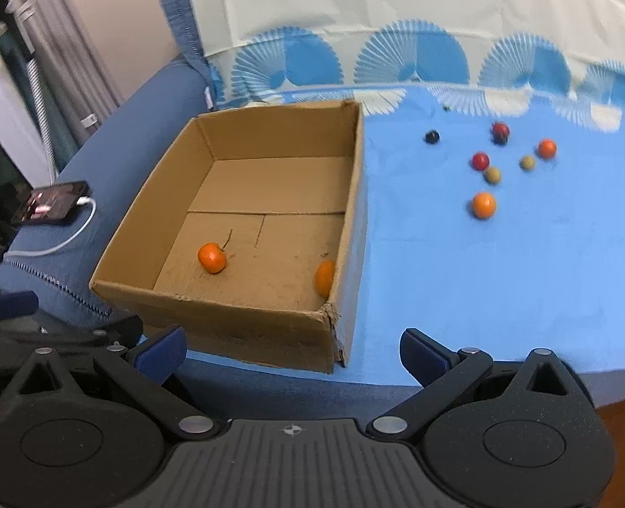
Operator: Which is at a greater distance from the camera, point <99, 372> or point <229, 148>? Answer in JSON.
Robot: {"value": "point <229, 148>"}
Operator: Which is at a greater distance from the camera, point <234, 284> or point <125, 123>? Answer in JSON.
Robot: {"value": "point <125, 123>"}
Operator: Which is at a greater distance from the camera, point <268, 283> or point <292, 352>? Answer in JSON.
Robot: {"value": "point <268, 283>"}
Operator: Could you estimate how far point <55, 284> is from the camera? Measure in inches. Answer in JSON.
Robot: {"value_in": 12.7}
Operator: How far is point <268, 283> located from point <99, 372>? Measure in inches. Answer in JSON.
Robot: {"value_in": 13.1}
